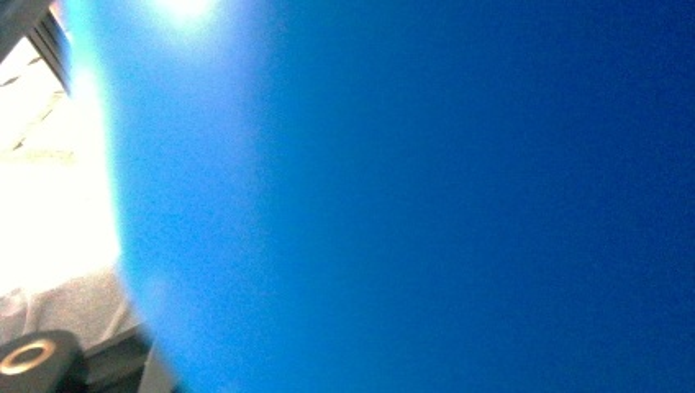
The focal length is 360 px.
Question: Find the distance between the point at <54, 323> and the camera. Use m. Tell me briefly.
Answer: 0.35 metres or so.

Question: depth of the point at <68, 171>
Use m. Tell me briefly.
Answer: Estimated at 1.30 metres.

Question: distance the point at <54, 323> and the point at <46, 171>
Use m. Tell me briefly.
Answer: Straight line: 1.26 metres.

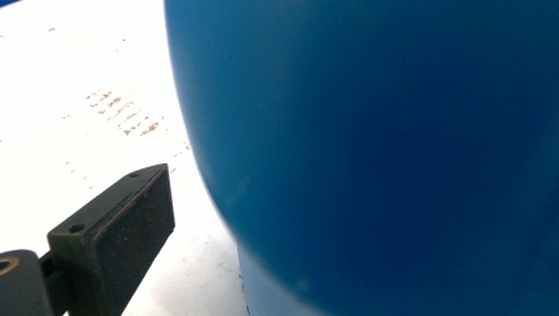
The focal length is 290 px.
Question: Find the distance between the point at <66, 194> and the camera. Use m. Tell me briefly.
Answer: 0.18 metres or so.

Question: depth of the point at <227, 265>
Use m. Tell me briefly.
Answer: Estimated at 0.16 metres.

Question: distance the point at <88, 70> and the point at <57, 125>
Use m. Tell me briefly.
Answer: Straight line: 0.06 metres.

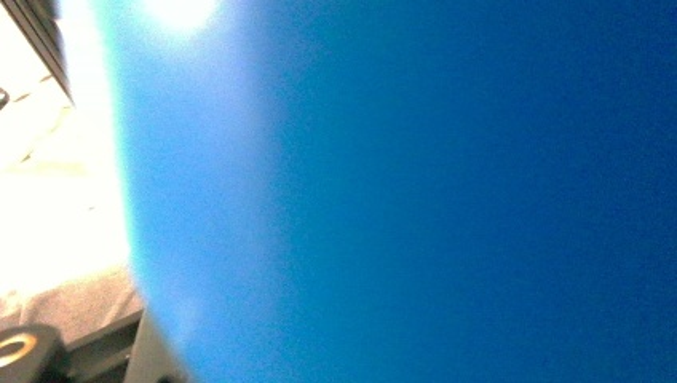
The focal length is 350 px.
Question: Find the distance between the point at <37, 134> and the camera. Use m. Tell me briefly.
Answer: 1.49 metres or so.

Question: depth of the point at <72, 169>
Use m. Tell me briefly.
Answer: Estimated at 1.35 metres.

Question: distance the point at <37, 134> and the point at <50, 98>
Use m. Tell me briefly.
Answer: Straight line: 0.25 metres.

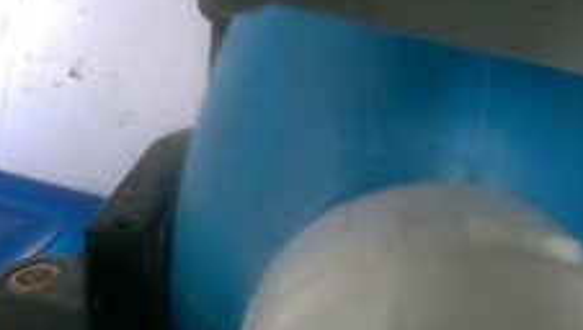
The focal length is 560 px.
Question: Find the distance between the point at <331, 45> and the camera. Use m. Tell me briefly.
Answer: 0.07 metres or so.

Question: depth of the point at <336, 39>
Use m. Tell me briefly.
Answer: Estimated at 0.07 metres.

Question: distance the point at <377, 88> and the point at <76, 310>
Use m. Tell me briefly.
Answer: Straight line: 0.04 metres.

